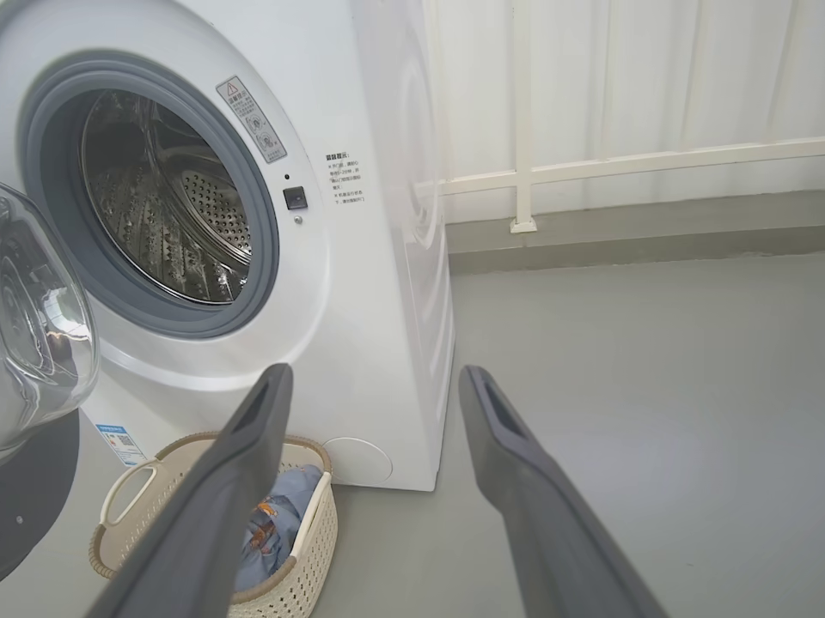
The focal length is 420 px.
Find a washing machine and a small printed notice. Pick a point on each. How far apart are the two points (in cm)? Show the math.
Washing machine: at (159, 78), depth: about 38.0 cm
Small printed notice: at (342, 166), depth: about 36.5 cm
Difference across the image: about 18.9 cm
Depth difference = 38.0 - 36.5 = 1.5 cm
Total distance = sqrt(difference across the image^2 + depth difference^2) = sqrt(18.9^2 + 1.5^2) = 19.0 cm
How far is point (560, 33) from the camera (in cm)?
94.3
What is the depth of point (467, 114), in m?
1.058
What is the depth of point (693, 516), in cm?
48.9
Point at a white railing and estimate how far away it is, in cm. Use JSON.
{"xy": [705, 155], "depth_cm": 96.7}
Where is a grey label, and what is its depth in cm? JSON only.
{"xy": [231, 88], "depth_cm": 37.0}
